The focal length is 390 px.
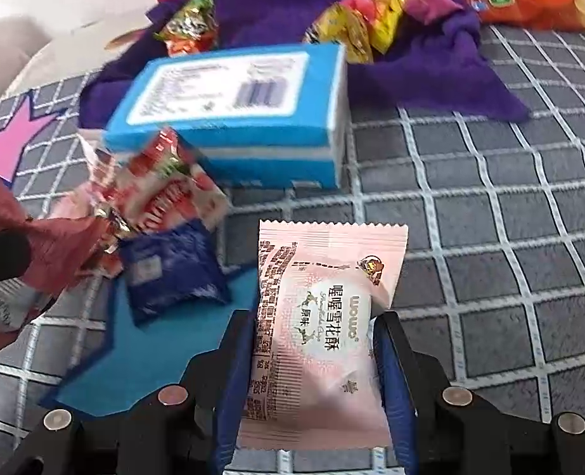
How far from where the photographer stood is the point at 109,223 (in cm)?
23.0

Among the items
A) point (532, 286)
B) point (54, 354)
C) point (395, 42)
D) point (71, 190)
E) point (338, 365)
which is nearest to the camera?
point (338, 365)

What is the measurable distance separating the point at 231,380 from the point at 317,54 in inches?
8.42

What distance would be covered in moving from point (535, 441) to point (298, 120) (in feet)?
0.606

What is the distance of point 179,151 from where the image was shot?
0.225 meters

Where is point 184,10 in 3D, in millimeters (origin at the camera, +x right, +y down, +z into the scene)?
(-115, -234, 346)

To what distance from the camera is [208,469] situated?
0.067 meters

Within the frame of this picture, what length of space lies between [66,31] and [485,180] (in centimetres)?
71.1

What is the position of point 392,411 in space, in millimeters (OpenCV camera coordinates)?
(24, 43, 88)

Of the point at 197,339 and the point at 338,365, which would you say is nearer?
the point at 338,365

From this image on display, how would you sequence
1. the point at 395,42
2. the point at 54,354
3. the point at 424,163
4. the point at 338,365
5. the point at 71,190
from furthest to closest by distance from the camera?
the point at 395,42 > the point at 71,190 > the point at 424,163 > the point at 54,354 > the point at 338,365

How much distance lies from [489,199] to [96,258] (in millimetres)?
258

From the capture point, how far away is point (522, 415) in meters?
0.149

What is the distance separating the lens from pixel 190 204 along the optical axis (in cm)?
23.5

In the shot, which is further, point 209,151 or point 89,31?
point 89,31

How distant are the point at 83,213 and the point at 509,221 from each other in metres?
0.276

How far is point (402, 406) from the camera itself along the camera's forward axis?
80 millimetres

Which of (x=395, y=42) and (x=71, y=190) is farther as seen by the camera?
(x=395, y=42)

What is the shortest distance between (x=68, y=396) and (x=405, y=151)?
26.7cm

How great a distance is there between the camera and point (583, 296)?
17.0 centimetres

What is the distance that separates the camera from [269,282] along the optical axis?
0.397ft

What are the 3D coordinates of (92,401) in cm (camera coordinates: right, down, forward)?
(-11.3, 9.3, 18.5)

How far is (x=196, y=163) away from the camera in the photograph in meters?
0.234
